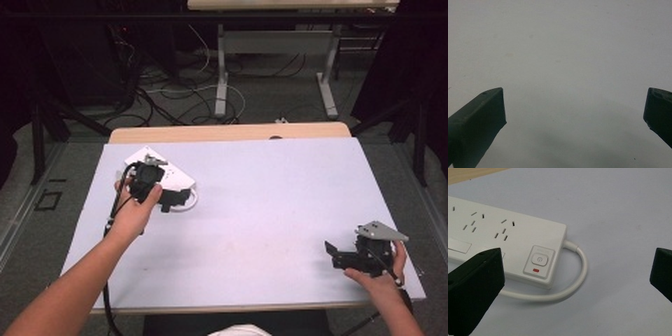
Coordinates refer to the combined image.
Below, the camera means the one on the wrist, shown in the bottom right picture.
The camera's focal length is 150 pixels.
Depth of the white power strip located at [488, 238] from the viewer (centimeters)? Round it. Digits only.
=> 20
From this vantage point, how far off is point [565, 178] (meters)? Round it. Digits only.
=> 0.28
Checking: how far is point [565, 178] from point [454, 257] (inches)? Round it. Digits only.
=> 9
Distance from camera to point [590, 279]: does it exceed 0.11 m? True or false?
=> True
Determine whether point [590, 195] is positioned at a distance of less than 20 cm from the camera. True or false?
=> False
